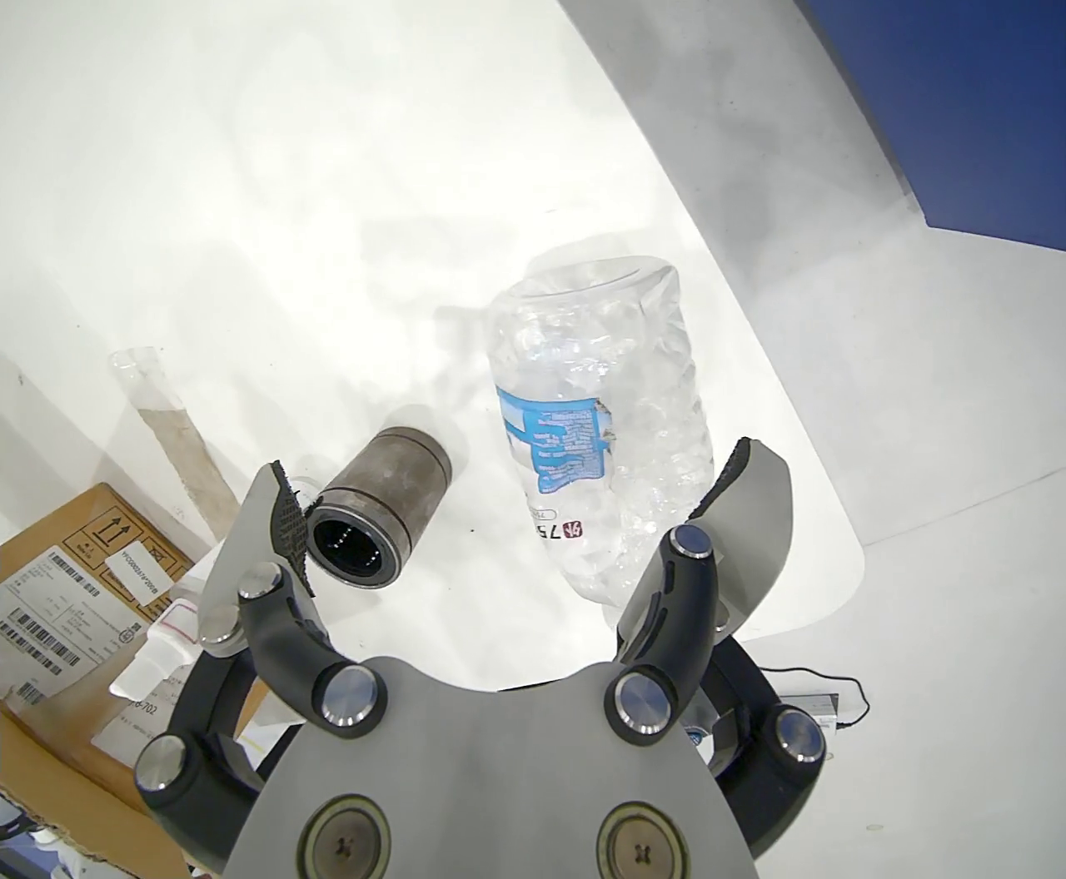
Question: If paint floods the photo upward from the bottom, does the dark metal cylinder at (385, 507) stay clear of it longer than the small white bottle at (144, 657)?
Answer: yes

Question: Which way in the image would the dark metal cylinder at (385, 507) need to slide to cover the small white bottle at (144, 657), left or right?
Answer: left

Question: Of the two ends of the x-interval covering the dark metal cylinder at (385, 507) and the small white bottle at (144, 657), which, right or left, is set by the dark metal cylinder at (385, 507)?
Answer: right

